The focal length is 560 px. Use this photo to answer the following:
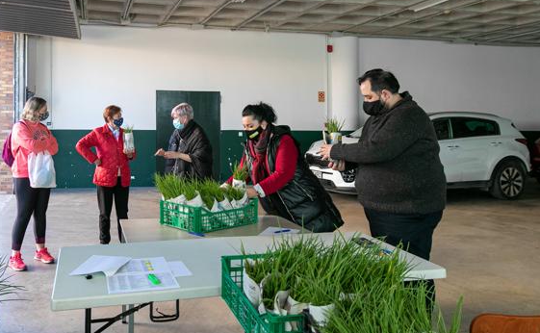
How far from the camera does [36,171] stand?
197 inches

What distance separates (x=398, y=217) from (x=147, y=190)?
8792 mm

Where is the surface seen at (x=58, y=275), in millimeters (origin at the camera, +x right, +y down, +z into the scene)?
(-863, 445, 2276)

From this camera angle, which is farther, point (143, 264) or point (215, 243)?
point (215, 243)

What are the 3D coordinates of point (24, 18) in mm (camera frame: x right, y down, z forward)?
(-3909, -2353, 8921)

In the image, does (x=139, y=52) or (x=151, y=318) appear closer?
(x=151, y=318)

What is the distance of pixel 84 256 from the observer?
2612 millimetres

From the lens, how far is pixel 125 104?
11.6 meters

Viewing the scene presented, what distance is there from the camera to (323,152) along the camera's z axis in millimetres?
3530

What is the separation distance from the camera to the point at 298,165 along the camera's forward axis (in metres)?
4.00

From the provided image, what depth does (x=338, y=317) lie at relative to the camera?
4.60ft

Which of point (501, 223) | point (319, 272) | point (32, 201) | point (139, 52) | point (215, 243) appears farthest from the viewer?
point (139, 52)

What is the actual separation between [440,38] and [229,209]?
446 inches

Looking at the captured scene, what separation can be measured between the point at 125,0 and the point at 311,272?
916cm

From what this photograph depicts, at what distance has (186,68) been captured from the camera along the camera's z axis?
11.9 meters

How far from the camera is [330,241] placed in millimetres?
3083

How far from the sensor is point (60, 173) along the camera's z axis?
443 inches

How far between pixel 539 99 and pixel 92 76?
1117 cm

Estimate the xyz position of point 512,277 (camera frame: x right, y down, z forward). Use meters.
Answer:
(2.30, 1.05, 5.34)

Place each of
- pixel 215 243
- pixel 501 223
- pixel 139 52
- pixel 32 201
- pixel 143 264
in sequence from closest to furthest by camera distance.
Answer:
1. pixel 143 264
2. pixel 215 243
3. pixel 32 201
4. pixel 501 223
5. pixel 139 52

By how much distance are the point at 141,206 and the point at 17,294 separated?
488 centimetres

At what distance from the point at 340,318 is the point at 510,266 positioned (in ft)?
16.4
